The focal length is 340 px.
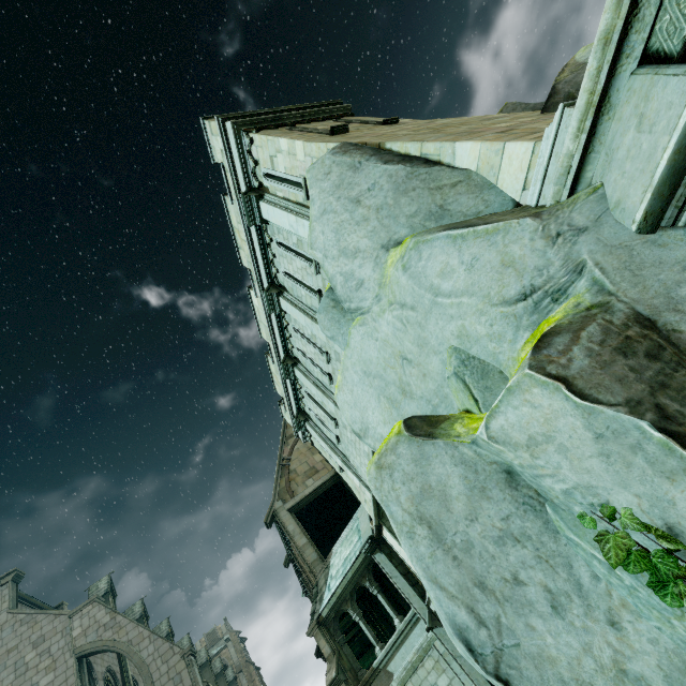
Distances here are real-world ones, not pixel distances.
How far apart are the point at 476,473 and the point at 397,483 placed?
0.79 m

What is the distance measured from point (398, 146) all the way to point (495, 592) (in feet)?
18.1

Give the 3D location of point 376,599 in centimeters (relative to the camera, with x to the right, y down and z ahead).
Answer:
(169, 1284, 1716)

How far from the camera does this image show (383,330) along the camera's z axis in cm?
480

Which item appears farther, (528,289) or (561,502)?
(528,289)

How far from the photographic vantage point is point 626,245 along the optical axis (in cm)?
254

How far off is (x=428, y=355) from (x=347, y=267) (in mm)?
2130

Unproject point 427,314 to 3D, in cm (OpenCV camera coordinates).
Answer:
(97, -33, 397)

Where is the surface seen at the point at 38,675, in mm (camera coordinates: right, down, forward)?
(-15850, 17299, 17828)

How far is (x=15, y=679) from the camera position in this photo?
701 inches

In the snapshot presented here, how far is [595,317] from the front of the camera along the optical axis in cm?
240

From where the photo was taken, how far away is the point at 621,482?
202 centimetres

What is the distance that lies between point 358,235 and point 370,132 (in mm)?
3670

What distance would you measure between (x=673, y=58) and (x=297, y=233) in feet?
23.7

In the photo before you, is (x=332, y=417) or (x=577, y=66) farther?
(x=332, y=417)

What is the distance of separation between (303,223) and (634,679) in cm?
832

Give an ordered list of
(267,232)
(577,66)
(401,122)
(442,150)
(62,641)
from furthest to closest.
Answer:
(62,641) → (267,232) → (401,122) → (577,66) → (442,150)

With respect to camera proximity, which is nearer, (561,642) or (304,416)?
(561,642)

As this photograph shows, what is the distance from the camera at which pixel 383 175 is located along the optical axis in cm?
497

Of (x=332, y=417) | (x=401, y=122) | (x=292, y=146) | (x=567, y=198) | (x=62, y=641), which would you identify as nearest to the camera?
(x=567, y=198)

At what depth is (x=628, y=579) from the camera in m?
2.21

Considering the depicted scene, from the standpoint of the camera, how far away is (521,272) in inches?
118

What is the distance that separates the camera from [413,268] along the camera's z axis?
4.02 metres
